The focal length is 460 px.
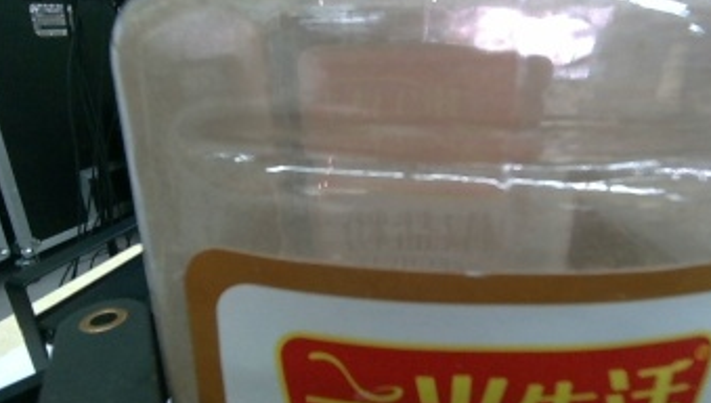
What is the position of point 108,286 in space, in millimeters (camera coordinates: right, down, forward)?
(-162, 56, 309)

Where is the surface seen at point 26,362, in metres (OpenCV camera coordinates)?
(-0.320, 0.156, 0.462)

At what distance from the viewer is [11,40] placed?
1596 mm

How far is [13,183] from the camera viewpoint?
68.44 inches

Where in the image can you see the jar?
(462, 154)

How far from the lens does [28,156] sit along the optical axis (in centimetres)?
173.9

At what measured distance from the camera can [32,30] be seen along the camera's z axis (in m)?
1.628

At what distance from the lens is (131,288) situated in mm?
308

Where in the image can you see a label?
(483, 362)

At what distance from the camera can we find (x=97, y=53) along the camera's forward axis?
1157 millimetres

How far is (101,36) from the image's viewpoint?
3.790 ft

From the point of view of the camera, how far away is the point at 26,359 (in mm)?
464
